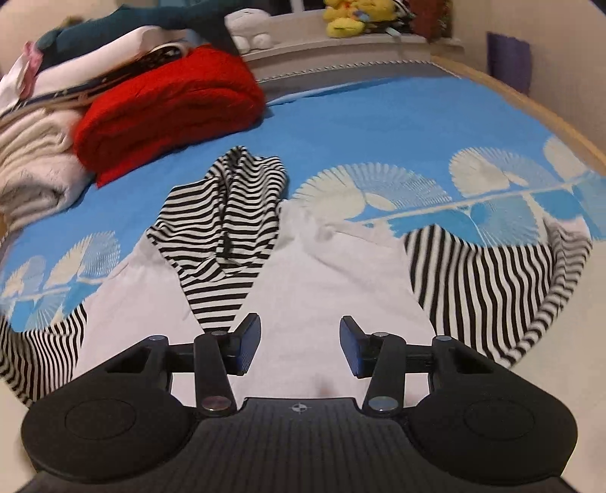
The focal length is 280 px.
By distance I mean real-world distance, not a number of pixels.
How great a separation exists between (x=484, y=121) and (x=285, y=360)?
0.743m

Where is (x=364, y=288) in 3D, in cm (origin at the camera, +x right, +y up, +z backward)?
(7.8, -4.1, -34.0)

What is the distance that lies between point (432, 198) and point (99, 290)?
0.597 metres

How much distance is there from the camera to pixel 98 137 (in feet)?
1.955

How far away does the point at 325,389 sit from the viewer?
0.263m

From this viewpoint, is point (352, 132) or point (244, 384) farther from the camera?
point (352, 132)

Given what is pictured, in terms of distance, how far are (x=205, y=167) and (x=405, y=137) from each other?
46.6 cm

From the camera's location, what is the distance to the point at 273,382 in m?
0.277

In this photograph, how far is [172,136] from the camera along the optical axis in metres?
0.691

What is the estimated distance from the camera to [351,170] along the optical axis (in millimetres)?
510

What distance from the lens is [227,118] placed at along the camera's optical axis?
0.689 metres

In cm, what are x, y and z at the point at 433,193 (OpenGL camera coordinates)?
(22.2, 10.2, -43.0)

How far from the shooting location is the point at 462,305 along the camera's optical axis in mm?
294

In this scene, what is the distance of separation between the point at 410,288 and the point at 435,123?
1.622ft

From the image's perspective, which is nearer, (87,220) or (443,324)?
(443,324)

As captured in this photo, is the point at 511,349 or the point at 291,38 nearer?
the point at 511,349

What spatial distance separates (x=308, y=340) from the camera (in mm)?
307

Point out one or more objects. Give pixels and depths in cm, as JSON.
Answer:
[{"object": "black-and-white striped hood", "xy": [224, 216], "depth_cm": 46.0}, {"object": "small white hoodie", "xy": [303, 273], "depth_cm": 36.7}, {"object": "folded red blanket", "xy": [170, 106], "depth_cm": 59.8}]
